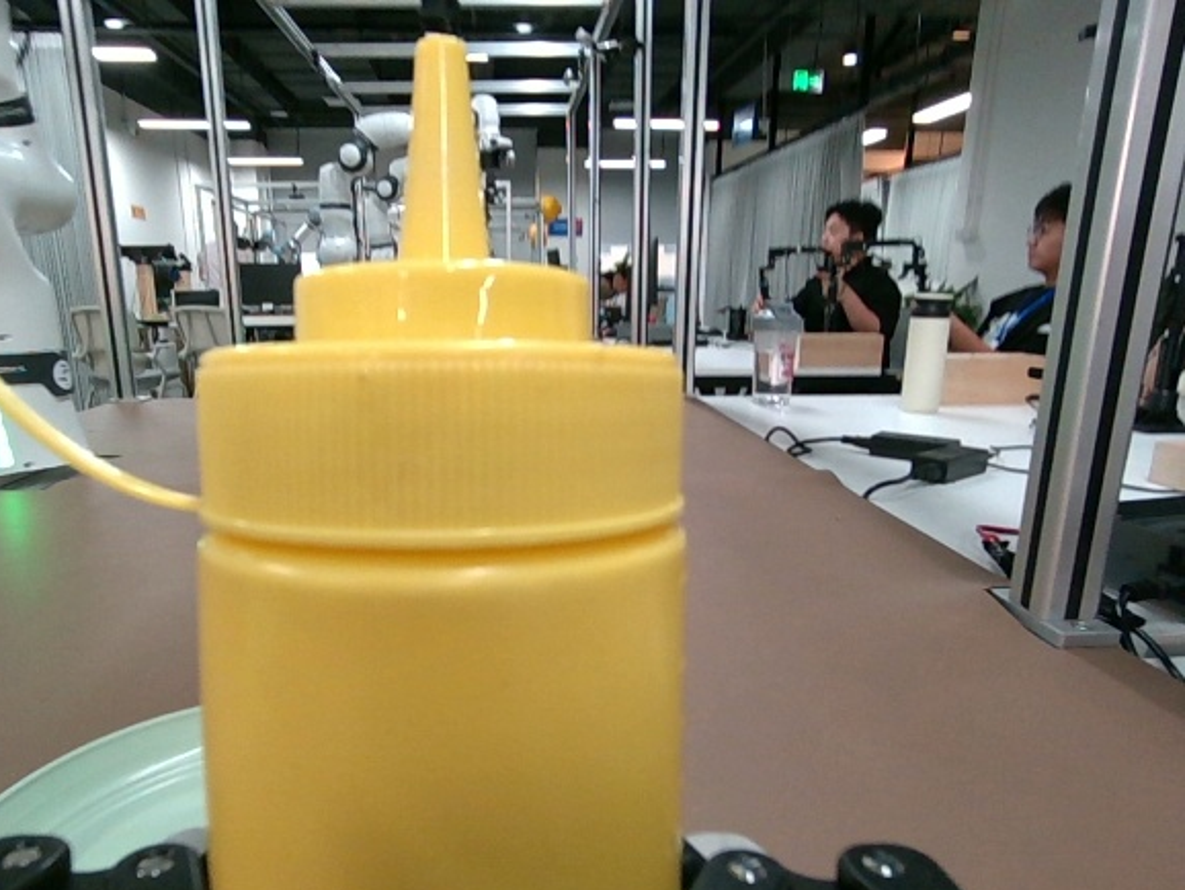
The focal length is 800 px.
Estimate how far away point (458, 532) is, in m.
0.078
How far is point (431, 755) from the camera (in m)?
0.079
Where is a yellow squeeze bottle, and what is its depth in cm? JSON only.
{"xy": [443, 542], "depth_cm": 7.8}
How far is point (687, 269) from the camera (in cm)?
162.9
